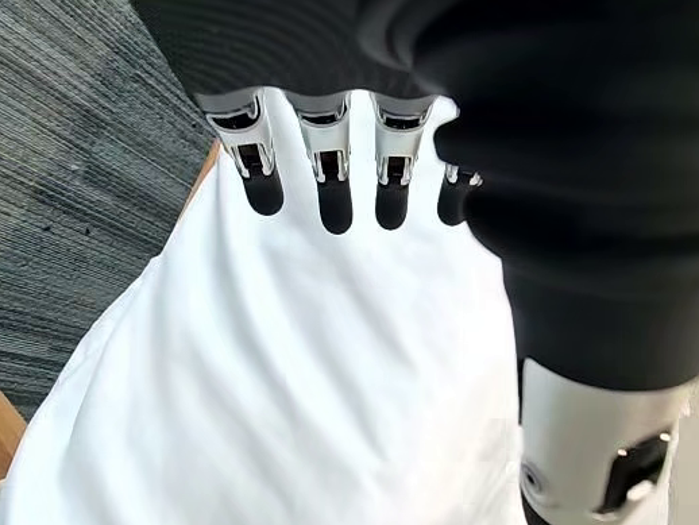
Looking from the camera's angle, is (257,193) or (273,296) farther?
(273,296)

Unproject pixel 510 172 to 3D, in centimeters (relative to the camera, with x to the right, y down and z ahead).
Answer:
(2.6, -1.4, 6.6)

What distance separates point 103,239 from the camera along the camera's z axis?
662 millimetres

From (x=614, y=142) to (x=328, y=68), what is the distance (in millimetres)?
52

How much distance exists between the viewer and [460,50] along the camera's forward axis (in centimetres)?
6.2

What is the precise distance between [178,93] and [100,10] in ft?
0.431

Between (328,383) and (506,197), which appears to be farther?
(328,383)

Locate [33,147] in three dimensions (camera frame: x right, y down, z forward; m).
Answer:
(-0.400, -0.144, 0.587)

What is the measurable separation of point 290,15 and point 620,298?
7.0 centimetres

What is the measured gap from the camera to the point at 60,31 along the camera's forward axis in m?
0.587

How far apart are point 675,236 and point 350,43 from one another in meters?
0.061

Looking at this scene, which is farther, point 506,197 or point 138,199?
point 138,199

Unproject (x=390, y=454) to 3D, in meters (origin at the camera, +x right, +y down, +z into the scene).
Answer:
(0.024, 0.115, 0.245)

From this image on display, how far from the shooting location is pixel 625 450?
0.238 feet

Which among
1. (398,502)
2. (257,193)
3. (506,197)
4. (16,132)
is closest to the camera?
(506,197)

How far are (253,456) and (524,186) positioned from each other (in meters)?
0.251

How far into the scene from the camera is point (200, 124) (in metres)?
0.735

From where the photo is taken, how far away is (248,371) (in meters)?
0.284

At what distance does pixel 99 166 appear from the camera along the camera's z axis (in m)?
0.644

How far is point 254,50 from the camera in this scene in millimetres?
80

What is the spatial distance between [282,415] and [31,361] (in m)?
0.535

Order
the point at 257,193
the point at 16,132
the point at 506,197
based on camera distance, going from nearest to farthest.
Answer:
the point at 506,197 → the point at 257,193 → the point at 16,132

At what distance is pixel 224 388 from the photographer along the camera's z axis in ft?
0.930
